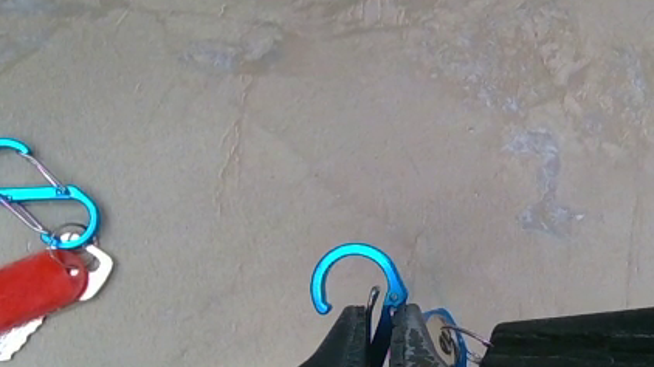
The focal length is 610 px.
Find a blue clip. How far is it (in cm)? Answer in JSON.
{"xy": [11, 197], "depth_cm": 22.2}
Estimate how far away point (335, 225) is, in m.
0.266
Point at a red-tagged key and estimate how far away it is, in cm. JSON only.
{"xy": [42, 282], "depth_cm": 22.0}
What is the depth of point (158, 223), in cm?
24.2
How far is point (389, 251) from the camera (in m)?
0.272
